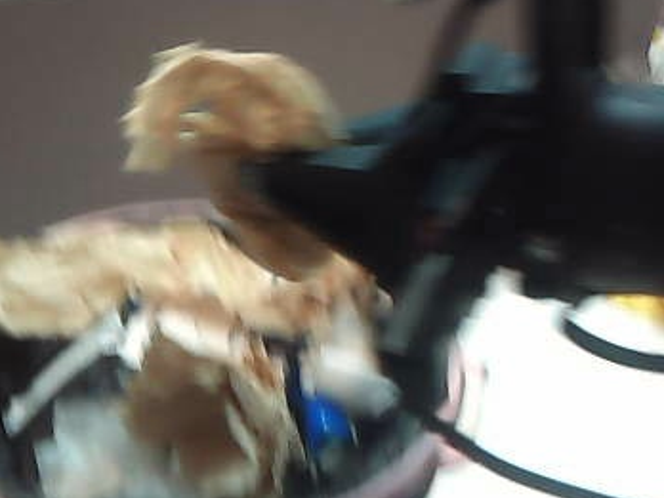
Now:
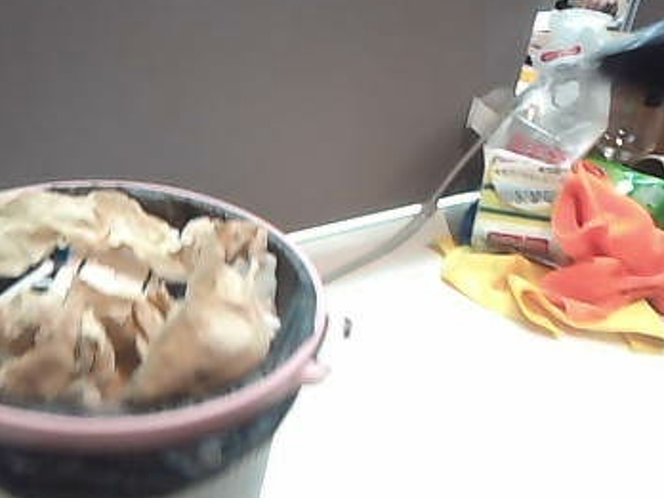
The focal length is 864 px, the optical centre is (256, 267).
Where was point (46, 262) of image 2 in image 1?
[115, 316]
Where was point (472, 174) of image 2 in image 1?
hidden
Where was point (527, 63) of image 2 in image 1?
[660, 23]
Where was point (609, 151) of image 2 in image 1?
out of view
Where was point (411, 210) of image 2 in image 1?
hidden
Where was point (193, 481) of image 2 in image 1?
out of view
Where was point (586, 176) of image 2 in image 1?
out of view
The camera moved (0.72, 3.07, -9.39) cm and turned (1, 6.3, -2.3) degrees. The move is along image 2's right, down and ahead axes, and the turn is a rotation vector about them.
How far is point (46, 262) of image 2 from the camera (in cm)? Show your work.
Same point in image 1: (115, 316)
Lens distortion: small
Corrected for the turn = (115, 316) rotated by (-1, -6.3, 2.3) degrees = (13, 325)
Shift in y = 325 - 262 = 63 px
Pixels from centre = 325 - 267 = 58 px
Depth = (focal length × move down - pixels from centre × move ahead) / shift = (864 × 3.07 - 58 × (-9.39)) / 63 = (2652.48 - (-544.62)) / 63 = 3197.1 / 63 = 50.7 cm
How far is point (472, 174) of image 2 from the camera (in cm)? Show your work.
Same point in image 1: hidden, so can't triangulate
Depth ≈ 117.7 cm
